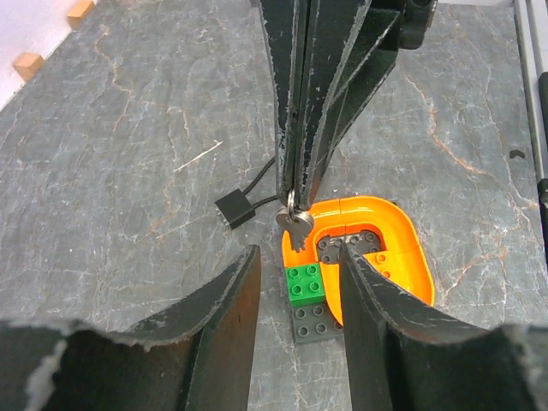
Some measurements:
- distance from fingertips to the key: 0.013 metres
